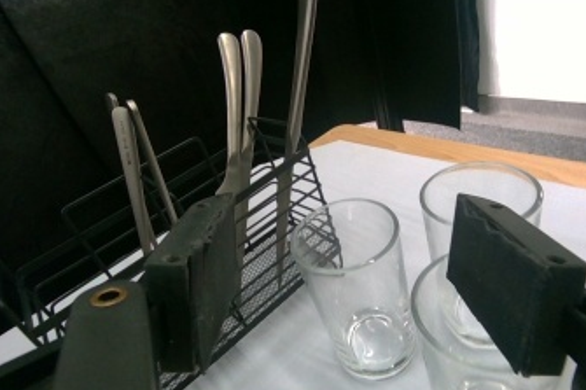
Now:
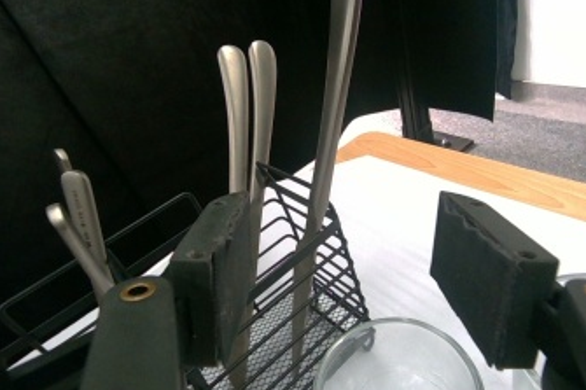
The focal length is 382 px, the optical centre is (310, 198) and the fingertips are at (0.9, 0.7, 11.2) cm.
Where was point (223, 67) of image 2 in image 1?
[221, 48]
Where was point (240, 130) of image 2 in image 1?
[235, 95]
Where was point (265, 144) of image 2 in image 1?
[253, 103]
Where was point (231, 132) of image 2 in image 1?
[228, 98]
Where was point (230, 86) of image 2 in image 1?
[226, 62]
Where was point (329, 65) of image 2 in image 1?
[297, 46]
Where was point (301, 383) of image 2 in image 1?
[284, 282]
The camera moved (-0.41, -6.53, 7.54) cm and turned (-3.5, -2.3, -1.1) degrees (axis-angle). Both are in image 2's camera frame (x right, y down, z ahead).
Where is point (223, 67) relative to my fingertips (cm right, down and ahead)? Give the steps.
Same point in image 1: (221, 48)
Lens distortion: small
Without the rotation = (221, 48) rotated by (3.5, 2.3, 1.1) degrees = (238, 20)
Shift in y = 20 - 67 = -47 px
Pixels from centre = 20 - 198 = -178 px
Depth = (focal length * move down - pixels from centre * move ahead) / shift = (382 * (-6.53) - (-178) * 7.54) / (-47) = (-2494.46 - (-1342.12)) / (-47) = -1152.34 / (-47) = 24.5 cm
Right of the camera = (x - centre x) * depth / focal length = (223 - 310) * 24.5 / 382 = -5.6 cm
Down from the camera = (y - centre y) * depth / focal length = (67 - 198) * 24.5 / 382 = -8.4 cm
From the fingertips = (right, down, depth) - fingertips = (-5.6, -8.4, 24.5) - (0.9, 0.7, 11.2) = (-6.5, -9.1, 13.3) cm
Between the fingers? no
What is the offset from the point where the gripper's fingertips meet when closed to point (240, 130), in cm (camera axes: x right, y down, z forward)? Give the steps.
Same point in image 1: (235, 95)
Lens distortion: small
Without the rotation = (235, 95) rotated by (3.5, 2.3, 1.1) degrees = (252, 69)
Shift in y = 69 - 130 = -61 px
Pixels from centre = 69 - 198 = -129 px
Depth = (focal length * move down - pixels from centre * move ahead) / shift = (382 * (-6.53) - (-129) * 7.54) / (-61) = (-2494.46 - (-972.66)) / (-61) = -1521.8 / (-61) = 24.9 cm
Right of the camera = (x - centre x) * depth / focal length = (240 - 310) * 24.9 / 382 = -4.6 cm
Down from the camera = (y - centre y) * depth / focal length = (130 - 198) * 24.9 / 382 = -4.4 cm
From the fingertips = (right, down, depth) - fingertips = (-4.6, -4.4, 24.9) - (0.9, 0.7, 11.2) = (-5.5, -5.1, 13.7) cm
Between the fingers? no
